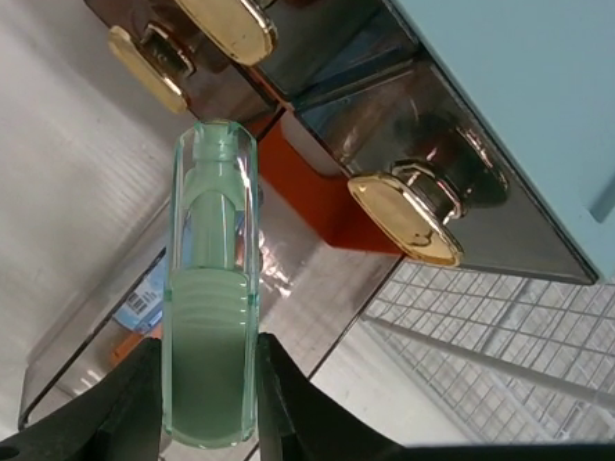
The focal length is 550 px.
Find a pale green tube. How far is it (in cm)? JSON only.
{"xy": [212, 218], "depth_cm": 13.4}
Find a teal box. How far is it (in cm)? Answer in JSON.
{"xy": [532, 64], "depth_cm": 12.8}
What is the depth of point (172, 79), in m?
0.194
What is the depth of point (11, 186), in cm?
22.6
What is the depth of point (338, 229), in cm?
27.2
